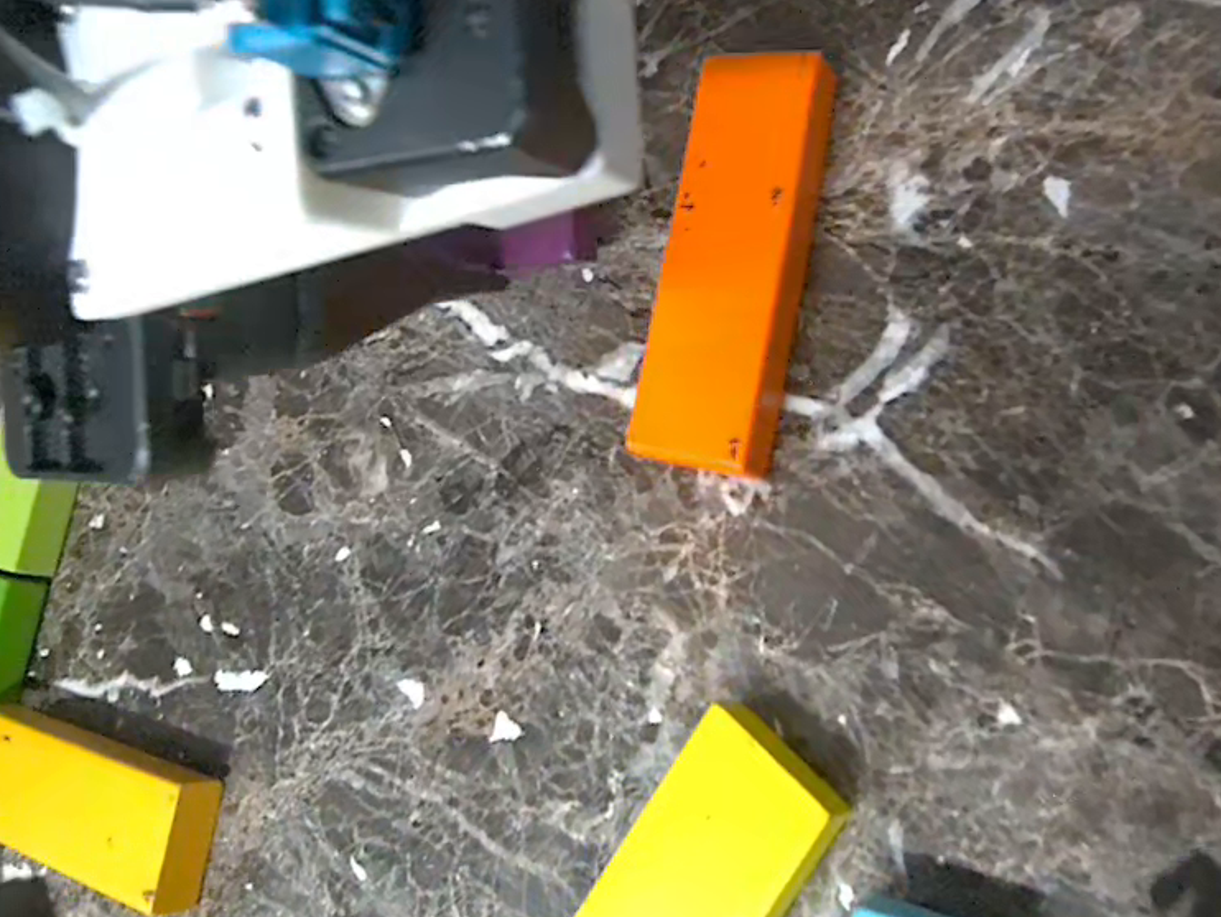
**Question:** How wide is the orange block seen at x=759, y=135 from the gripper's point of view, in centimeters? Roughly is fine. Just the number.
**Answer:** 3

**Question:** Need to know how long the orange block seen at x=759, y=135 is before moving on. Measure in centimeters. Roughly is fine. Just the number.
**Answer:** 9

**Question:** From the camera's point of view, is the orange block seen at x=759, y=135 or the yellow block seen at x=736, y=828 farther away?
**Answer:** orange block

